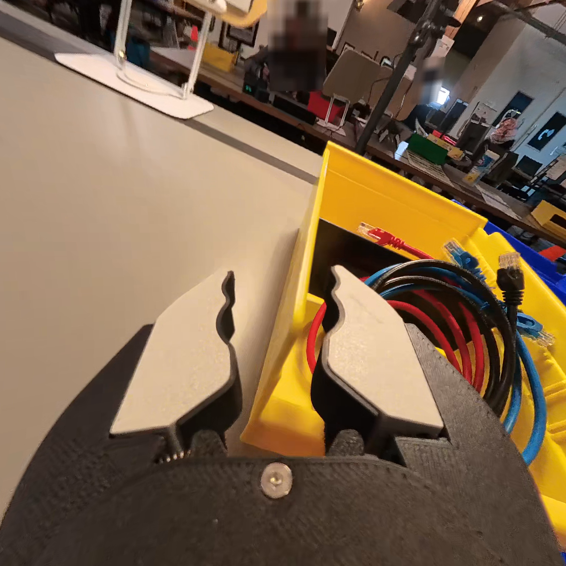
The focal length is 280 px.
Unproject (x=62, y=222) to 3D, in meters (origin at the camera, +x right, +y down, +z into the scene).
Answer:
(-0.180, -0.049, 0.227)

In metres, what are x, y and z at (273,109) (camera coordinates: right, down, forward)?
(-0.053, -0.942, 1.526)

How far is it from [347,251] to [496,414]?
0.498 ft

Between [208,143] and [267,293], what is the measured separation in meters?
0.324

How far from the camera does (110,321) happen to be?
0.183 m

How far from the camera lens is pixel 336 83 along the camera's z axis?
1.556 metres

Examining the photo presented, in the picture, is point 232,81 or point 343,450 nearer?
point 343,450

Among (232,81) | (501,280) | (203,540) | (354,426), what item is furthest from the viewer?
(232,81)

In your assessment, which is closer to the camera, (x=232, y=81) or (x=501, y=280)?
(x=501, y=280)

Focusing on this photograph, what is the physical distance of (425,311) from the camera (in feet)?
0.798

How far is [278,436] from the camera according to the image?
129 mm

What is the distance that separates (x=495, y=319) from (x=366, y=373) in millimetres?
180

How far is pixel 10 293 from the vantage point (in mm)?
172

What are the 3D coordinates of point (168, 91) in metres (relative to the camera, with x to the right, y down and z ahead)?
(-0.218, -0.365, 0.536)

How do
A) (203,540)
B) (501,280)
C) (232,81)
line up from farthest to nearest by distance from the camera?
(232,81) > (501,280) > (203,540)

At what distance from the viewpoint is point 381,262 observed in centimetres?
23.7

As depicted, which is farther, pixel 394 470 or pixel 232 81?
pixel 232 81

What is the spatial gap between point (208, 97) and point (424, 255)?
6.323 feet

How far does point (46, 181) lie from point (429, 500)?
344mm

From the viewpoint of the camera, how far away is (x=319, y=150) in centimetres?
164.5

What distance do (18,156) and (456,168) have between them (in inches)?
102.18

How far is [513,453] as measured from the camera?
0.186ft

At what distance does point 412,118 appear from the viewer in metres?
2.025
